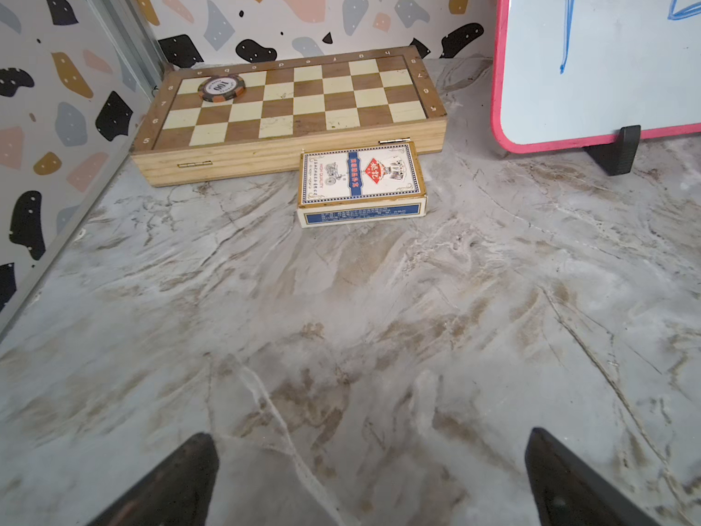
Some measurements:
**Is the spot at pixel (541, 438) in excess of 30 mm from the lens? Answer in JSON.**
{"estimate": true}

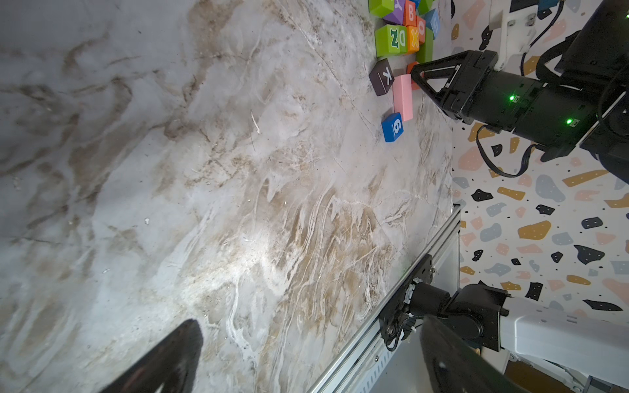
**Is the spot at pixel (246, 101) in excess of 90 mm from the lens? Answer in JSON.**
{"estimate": true}

